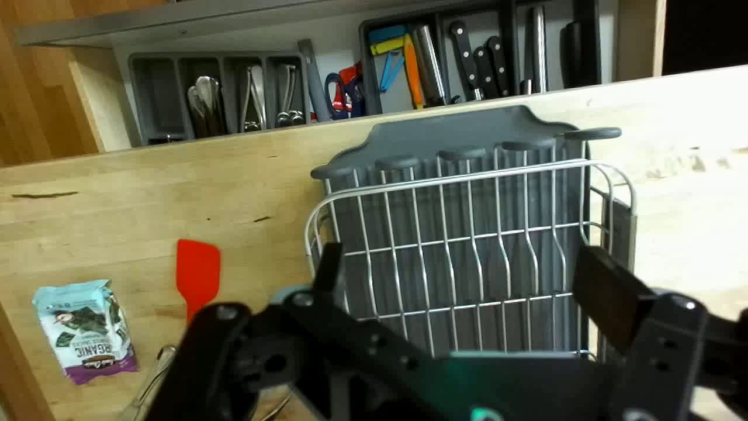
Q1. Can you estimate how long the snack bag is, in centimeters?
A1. 12.9

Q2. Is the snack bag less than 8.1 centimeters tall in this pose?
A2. yes

